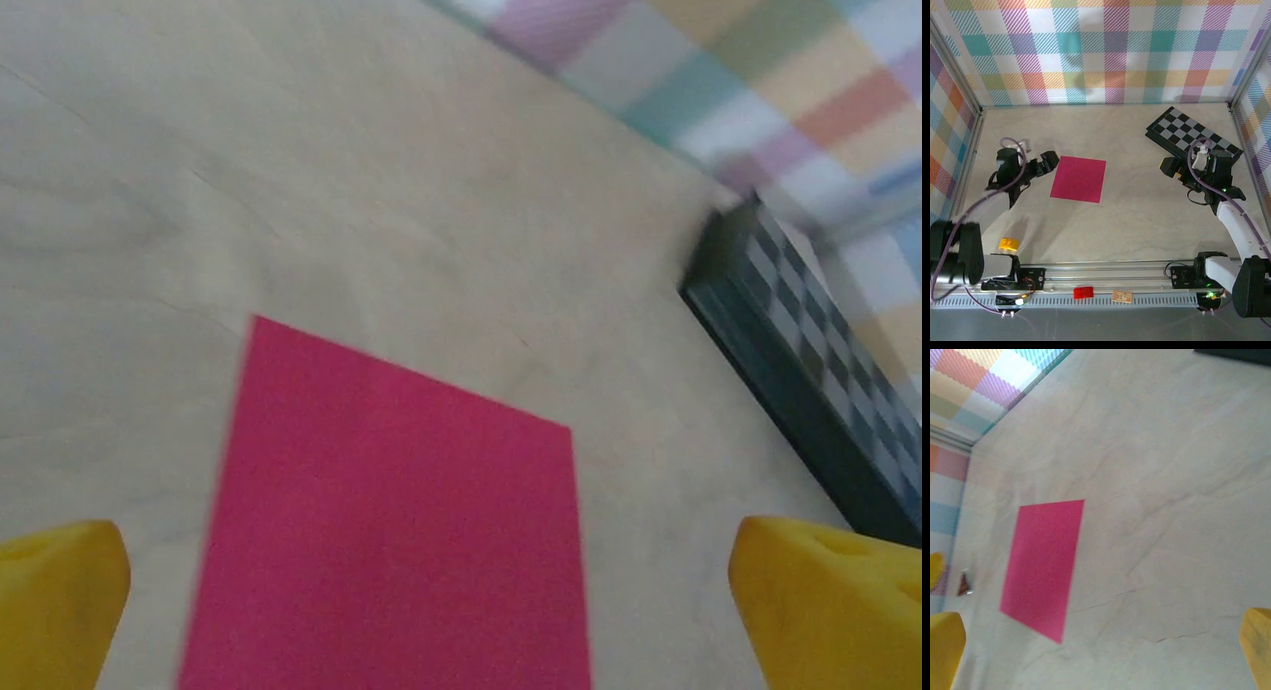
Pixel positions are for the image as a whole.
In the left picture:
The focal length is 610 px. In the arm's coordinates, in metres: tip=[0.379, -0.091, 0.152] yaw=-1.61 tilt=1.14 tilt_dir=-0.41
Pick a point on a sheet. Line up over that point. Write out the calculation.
Sheet: at (400, 521)
Where the gripper would land: (159, 622)
Error right in the picture ≈ 0.088 m
Error up in the picture ≈ 0.042 m
Picture right, in the arm's axes = (cos(yaw), sin(yaw)) = (cos(-1.61), sin(-1.61)) = (-0.039, -0.999)
Picture up, in the arm's axes = (-sin(yaw), cos(yaw)) = (0.999, -0.039)
Move = error right · picture right + error up · picture up = 0.088 · (-0.039, -0.999) + 0.042 · (0.999, -0.039) = (0.039, -0.090) m
Goal = tip + move = (0.379, -0.091) + (0.039, -0.090) = (0.418, -0.181) m
Length of the move = √(0.039² + (-0.090)²) = 0.098 m
Already lined up (within 0.02 m)? 0.098 ≥ 0.02, so no
